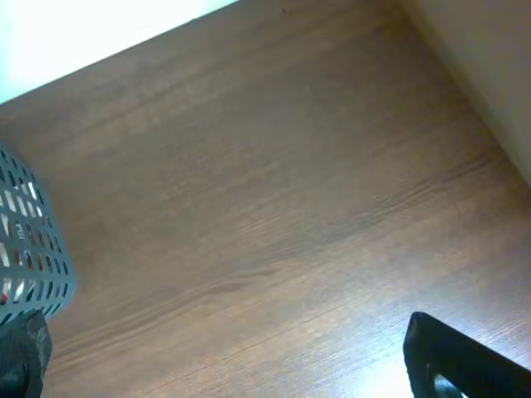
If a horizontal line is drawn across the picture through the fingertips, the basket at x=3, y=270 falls above it.
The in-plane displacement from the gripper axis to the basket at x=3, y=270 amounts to 18.3 centimeters left and 10.3 centimeters down.
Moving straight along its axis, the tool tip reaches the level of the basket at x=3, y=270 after 16.6 centimeters.
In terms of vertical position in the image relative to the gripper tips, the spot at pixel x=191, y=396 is further down.
